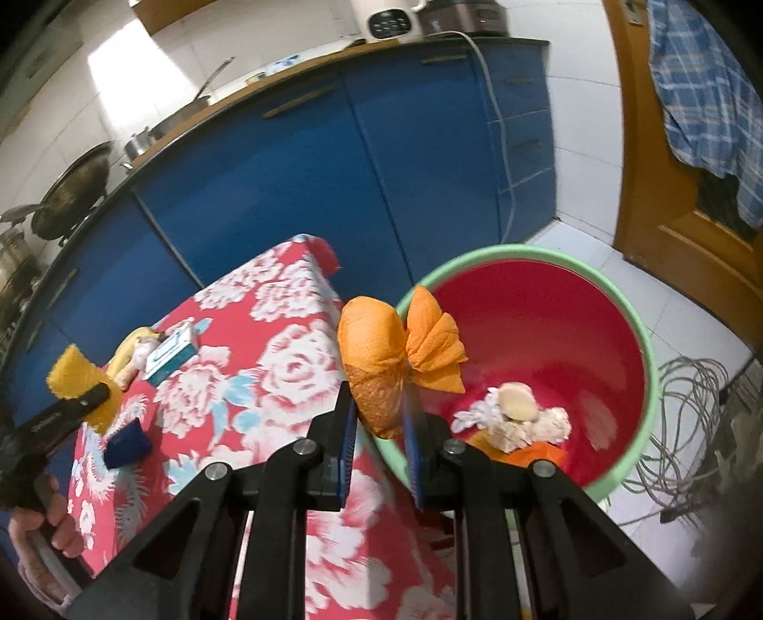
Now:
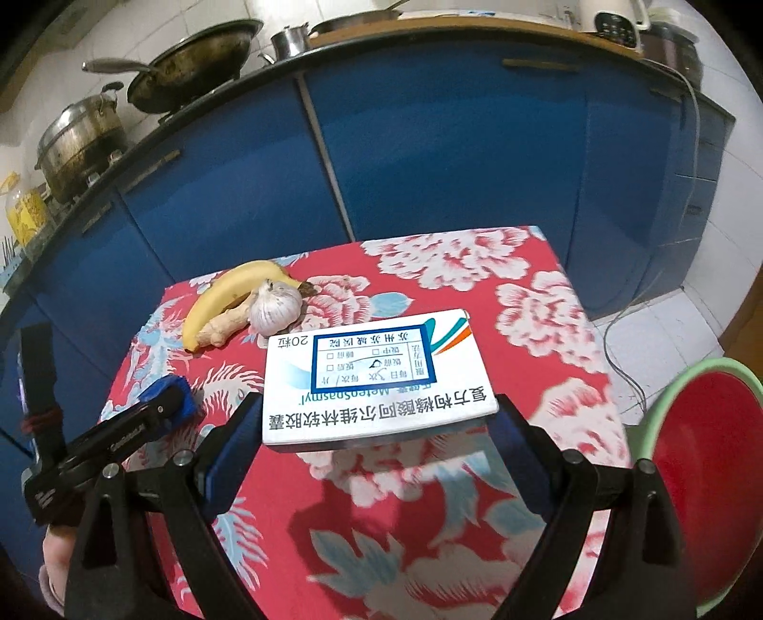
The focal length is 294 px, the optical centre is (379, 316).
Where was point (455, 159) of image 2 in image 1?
[256, 207]
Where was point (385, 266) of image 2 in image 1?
[203, 305]
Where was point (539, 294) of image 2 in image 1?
[282, 282]
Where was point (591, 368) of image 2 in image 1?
[305, 313]
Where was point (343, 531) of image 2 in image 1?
[175, 456]
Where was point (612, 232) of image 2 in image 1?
[435, 201]
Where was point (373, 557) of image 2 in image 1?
[186, 465]
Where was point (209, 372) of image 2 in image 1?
[121, 406]
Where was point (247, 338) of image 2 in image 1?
[138, 378]
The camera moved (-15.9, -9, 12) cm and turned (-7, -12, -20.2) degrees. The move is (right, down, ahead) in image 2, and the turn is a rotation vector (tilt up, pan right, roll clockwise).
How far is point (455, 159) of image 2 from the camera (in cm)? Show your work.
In image 1: (256, 207)
Lens distortion: too large to triangulate
Estimated depth ≈ 40.6 cm
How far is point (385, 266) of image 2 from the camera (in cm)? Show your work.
In image 1: (203, 305)
Lens distortion: too large to triangulate
Estimated depth ≈ 30.2 cm
